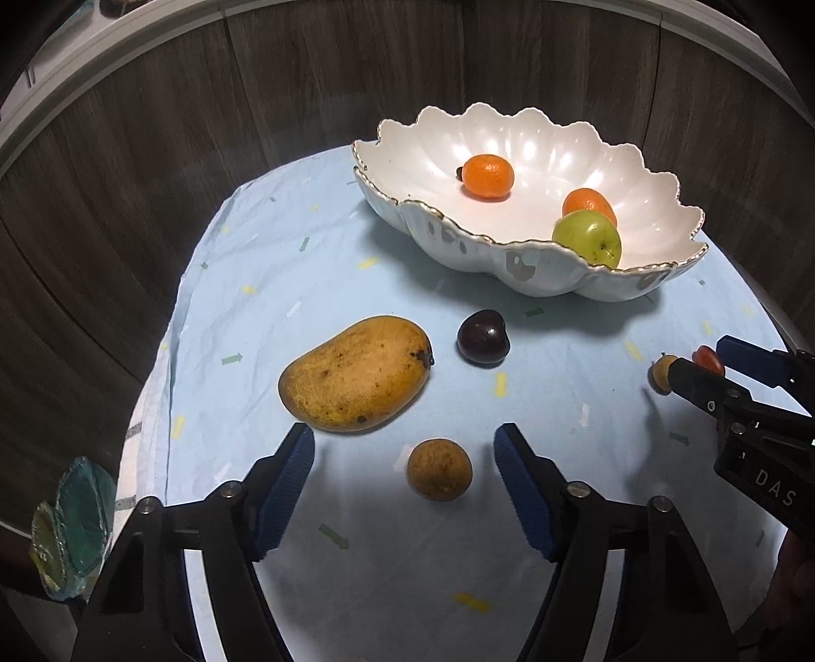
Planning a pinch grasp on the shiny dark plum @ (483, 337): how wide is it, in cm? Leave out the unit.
3
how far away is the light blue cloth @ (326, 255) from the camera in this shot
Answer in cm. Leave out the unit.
23
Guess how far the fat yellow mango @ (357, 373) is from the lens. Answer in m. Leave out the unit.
0.13
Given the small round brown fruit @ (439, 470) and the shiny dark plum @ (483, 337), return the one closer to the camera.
small round brown fruit
